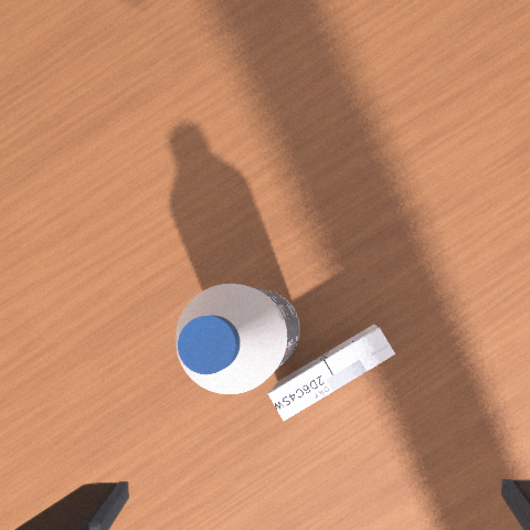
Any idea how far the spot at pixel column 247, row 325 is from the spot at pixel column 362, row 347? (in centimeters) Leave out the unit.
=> 11.9
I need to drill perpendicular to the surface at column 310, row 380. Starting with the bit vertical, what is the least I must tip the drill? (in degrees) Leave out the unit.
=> 0
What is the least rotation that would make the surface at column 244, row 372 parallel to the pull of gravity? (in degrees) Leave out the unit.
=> 29
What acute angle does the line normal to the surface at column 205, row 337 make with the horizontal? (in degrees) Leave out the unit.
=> 90
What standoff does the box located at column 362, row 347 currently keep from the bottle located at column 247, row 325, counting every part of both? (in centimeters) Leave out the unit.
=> 1.1
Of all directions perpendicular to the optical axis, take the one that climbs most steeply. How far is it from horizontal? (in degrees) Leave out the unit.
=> 9
